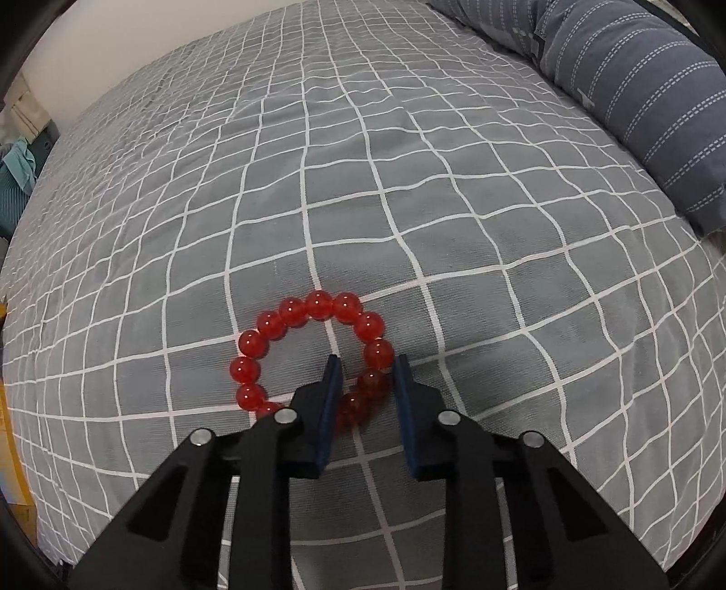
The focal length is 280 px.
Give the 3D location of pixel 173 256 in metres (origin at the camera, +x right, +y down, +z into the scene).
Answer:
(-0.137, -0.028, 0.159)

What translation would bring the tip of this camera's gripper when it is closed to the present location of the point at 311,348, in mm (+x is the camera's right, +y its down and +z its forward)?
(-29, -11, 0)

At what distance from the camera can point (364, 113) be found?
226 millimetres

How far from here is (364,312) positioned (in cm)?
13.0

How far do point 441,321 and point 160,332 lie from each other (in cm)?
16.1

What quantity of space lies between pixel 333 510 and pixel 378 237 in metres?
0.141

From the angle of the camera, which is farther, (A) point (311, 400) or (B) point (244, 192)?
(B) point (244, 192)

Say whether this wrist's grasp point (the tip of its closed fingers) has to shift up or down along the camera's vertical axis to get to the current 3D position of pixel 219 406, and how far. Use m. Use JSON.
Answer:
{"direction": "down", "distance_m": 0.019}

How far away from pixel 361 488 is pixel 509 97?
1.295 ft

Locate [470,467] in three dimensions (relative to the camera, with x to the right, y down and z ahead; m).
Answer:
(0.024, 0.042, 0.056)

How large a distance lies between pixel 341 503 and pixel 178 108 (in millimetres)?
556

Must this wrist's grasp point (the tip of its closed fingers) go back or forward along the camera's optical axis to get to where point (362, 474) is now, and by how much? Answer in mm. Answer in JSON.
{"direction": "back", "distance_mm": 26}

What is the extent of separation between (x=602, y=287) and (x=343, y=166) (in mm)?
190

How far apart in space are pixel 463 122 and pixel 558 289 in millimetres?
175

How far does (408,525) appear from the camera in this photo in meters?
0.092

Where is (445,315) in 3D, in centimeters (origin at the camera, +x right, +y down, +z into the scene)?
(3.5, 0.9, 13.0)

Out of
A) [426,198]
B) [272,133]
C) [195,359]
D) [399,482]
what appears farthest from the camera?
[272,133]

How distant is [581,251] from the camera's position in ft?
0.447

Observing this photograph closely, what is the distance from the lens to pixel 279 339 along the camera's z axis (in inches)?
5.18

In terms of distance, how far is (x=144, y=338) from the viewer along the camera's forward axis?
13.1 centimetres

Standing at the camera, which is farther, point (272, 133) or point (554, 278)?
point (272, 133)

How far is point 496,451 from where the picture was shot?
65 mm

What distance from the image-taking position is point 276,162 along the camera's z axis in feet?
0.640

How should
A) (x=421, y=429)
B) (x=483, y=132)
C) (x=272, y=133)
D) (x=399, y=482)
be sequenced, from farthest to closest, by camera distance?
1. (x=272, y=133)
2. (x=483, y=132)
3. (x=399, y=482)
4. (x=421, y=429)

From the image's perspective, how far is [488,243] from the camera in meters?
0.146

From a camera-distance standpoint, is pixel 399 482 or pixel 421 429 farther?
pixel 399 482

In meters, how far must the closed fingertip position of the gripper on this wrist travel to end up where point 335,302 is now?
0.038
